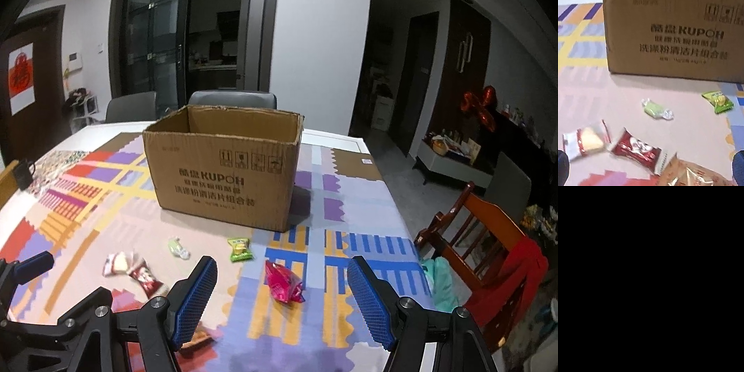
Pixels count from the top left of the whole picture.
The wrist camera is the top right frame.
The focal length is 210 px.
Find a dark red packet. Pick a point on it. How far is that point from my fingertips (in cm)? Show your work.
Where the fingertips would meet: pixel (650, 148), depth ≈ 13.1 cm
Dark red packet: pixel (636, 148), depth ≈ 22.5 cm
Forward = object depth - fingertip depth = 22.5 - 13.1 = 9.4 cm
Right of the fingertips ≈ -1.5 cm
Down from the fingertips ≈ 2.5 cm
Distance = sqrt(forward^2 + right^2 + down^2) = sqrt(9.4^2 + (-1.5)^2 + 2.5^2) = 9.8 cm
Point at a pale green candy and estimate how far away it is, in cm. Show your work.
Position in the image: (656, 108)
Edges: (641, 103), (671, 119)
Size in pixels = sqrt((671 - 641)^2 + (119 - 103)^2) = 34 px
Real size ≈ 4.7 cm
Depth = focal length * real size / size in pixels = 210 * 4.7 / 34 = 29.0 cm
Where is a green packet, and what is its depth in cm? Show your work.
Position in the image: (717, 100)
Edges: (711, 91), (726, 111)
Size in pixels = sqrt((726 - 711)^2 + (111 - 91)^2) = 25 px
Real size ≈ 3.7 cm
Depth = focal length * real size / size in pixels = 210 * 3.7 / 25 = 31.1 cm
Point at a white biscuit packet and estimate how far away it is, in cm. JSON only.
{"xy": [586, 141], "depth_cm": 23.8}
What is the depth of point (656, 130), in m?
0.266
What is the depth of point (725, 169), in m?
0.225
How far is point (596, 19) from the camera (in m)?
0.511
